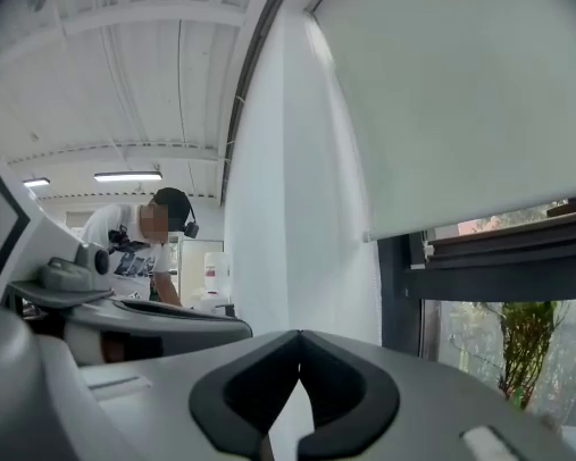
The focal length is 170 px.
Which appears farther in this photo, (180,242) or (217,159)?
(180,242)

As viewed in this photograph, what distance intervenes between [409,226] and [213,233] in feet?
12.629

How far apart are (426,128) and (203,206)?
411.7 cm

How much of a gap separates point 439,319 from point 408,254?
23.3cm

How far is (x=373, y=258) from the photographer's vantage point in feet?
1.137

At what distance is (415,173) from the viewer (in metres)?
0.243

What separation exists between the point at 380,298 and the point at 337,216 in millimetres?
207

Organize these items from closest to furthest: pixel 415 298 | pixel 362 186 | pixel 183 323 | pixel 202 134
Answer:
1. pixel 183 323
2. pixel 415 298
3. pixel 362 186
4. pixel 202 134

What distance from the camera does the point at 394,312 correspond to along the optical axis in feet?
1.002

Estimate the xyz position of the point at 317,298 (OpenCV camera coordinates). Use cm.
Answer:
(5.0, 11.6, 27.6)

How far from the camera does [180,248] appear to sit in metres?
3.423

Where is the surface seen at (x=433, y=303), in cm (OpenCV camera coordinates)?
(37.7, 18.2, 33.3)

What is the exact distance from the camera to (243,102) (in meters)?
1.476

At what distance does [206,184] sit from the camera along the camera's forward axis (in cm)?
338.3

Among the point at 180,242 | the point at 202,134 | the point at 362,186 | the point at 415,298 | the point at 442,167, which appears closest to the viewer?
the point at 442,167

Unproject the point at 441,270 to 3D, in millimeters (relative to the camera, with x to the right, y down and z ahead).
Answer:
(294, 71, 252)

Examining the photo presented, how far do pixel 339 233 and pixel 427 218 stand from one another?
158mm

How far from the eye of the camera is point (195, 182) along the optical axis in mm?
3252

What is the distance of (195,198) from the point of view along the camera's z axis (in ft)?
12.178

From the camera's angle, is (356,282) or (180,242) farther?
(180,242)

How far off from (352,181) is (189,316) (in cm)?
38.9

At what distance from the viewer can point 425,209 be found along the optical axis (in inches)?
8.89

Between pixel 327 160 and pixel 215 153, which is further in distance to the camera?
pixel 215 153
